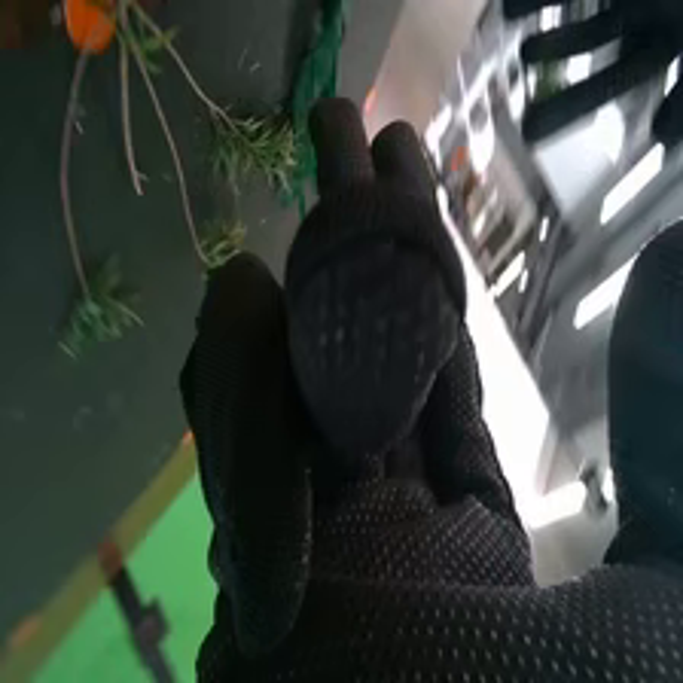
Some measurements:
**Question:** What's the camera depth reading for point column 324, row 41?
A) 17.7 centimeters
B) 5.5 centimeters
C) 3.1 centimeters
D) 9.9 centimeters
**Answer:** A

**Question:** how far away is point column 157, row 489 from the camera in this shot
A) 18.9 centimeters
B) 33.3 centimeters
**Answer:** B

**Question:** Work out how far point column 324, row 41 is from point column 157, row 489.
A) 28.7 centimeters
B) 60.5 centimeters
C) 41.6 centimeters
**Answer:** A

